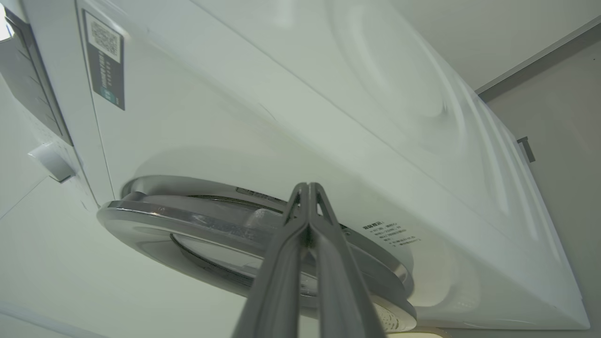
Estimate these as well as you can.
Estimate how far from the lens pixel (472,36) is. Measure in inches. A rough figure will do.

22

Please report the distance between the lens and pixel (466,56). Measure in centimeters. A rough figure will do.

59

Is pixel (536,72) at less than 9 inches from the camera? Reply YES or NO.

NO

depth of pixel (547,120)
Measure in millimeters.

566

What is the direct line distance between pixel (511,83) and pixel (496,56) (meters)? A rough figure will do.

0.10

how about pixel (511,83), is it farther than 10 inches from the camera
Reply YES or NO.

YES

